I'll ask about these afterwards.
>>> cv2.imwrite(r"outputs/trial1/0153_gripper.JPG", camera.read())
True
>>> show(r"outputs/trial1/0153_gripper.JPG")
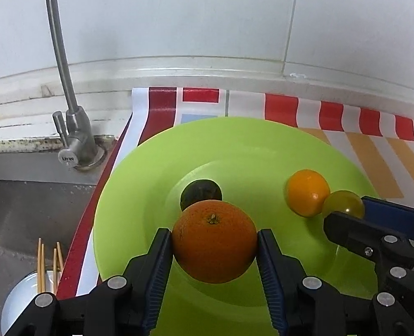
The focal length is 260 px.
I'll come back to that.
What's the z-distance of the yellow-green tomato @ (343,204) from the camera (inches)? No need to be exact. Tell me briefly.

6 inches.

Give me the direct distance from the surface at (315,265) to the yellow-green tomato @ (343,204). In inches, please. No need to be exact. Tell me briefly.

Around 2 inches.

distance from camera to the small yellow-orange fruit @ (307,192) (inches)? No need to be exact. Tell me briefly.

7 inches, roughly.

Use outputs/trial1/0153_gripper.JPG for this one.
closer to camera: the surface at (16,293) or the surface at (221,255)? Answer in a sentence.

That's the surface at (221,255).

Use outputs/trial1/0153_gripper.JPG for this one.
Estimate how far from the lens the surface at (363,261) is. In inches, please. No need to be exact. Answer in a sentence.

That's 6 inches.

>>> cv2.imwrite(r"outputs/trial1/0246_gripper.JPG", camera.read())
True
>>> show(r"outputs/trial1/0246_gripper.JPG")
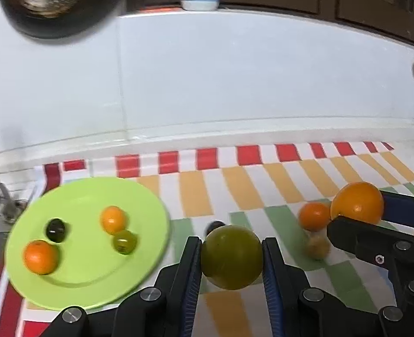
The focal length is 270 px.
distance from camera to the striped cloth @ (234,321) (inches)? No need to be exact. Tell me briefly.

Somewhere near 9 inches.

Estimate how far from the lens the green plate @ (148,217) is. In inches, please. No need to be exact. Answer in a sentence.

That's 13 inches.

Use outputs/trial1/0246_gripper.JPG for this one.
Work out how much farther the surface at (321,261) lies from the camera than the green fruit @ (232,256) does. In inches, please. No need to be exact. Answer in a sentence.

It's 7 inches deeper.

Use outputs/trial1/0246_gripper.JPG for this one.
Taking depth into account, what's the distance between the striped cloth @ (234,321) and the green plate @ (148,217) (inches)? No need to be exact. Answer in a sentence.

My estimate is 7 inches.

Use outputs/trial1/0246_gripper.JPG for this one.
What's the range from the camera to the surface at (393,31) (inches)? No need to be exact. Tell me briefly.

Close to 18 inches.

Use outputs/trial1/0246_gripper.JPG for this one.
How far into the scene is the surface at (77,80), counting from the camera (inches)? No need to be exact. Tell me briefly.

About 14 inches from the camera.

